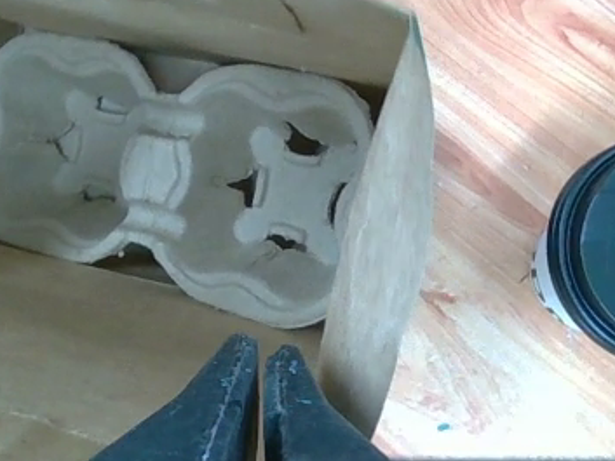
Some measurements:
[request] How far off is pixel (87, 413) from whoever took this picture (cm)?
[reply] 19.2
[request] Is pixel (204, 460) out past 13 centimeters from the camera? (yes/no)
[reply] No.
[request] Check if pixel (25, 416) is closer to camera than pixel (302, 119). (yes/no)
[reply] Yes.
[request] Say the depth of pixel (2, 207). Answer in cm.
[reply] 31.6
[request] Work out how far pixel (260, 127) is from the camera's viewpoint. Answer in cm.
[reply] 29.0
[request] dist pixel (87, 413) to pixel (204, 460) (cm)?
[reply] 11.8
[request] distance pixel (302, 119) and pixel (2, 207)
Answer in cm.
[reply] 13.5
[request] What depth does the camera see pixel (65, 225) at (cm)?
[reply] 31.4
